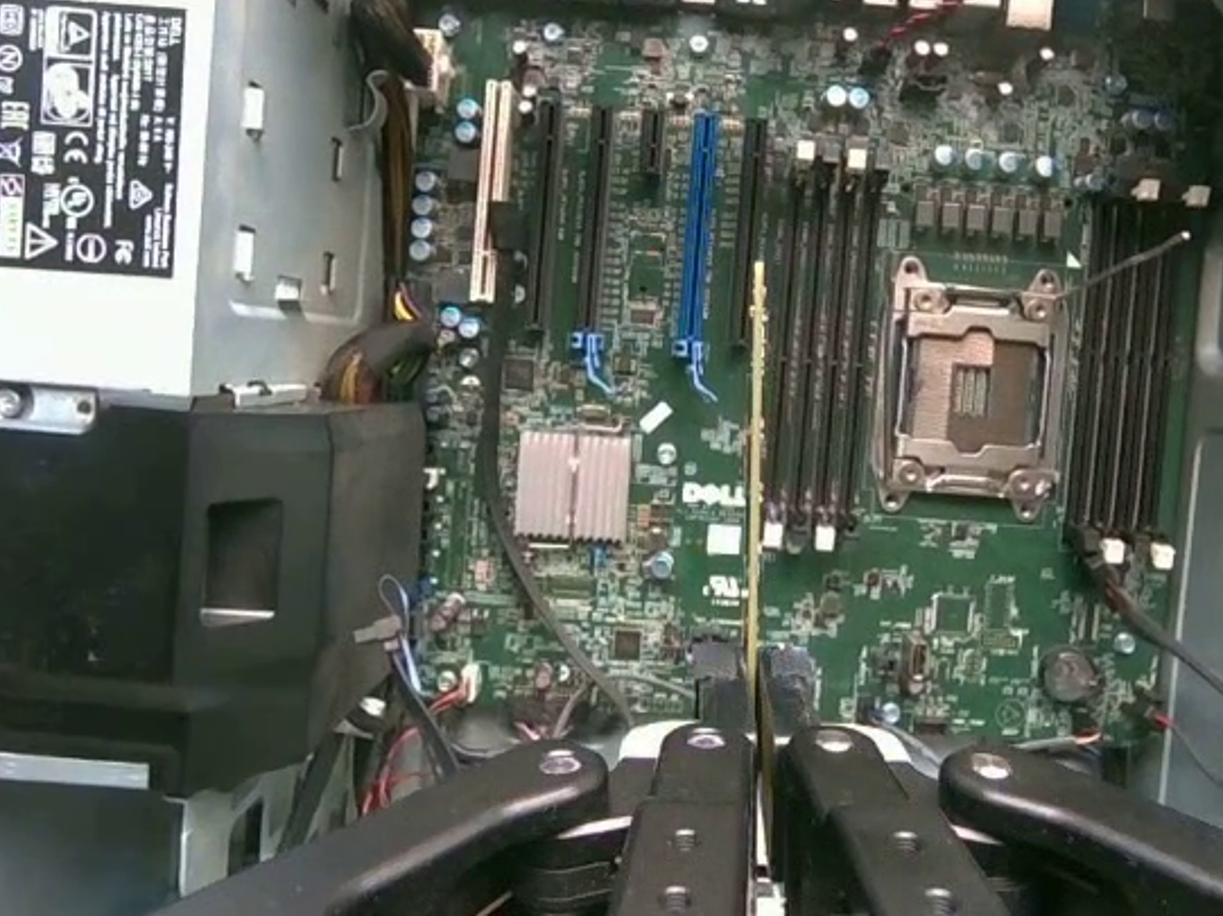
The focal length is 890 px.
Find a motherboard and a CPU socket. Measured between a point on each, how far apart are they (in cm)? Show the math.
Motherboard: at (939, 191), depth ≈ 35.8 cm
CPU socket: at (973, 356), depth ≈ 35.9 cm
Difference across the image ≈ 6.8 cm
Depth difference = 35.9 − 35.8 = 0.1 cm
Distance = √(difference across the image² + depth difference²) = √(6.8² + 0.1²) = 6.8 cm
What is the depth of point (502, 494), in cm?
35.8
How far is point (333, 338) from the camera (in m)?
0.304
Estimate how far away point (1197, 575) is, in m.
0.352
